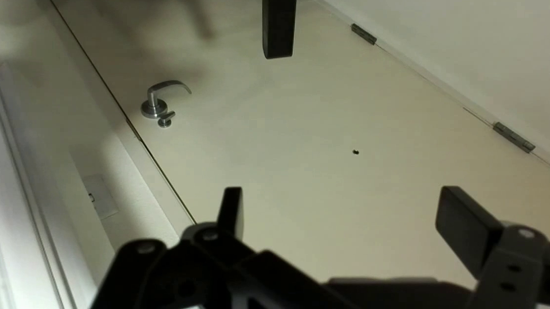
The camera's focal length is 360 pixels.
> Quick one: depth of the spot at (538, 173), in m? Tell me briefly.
Around 1.02 meters.
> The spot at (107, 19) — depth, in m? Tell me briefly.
1.28 meters.
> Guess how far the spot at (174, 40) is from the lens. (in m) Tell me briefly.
It's about 1.25 meters away.
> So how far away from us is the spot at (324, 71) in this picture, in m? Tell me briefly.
Depth: 1.24 meters.
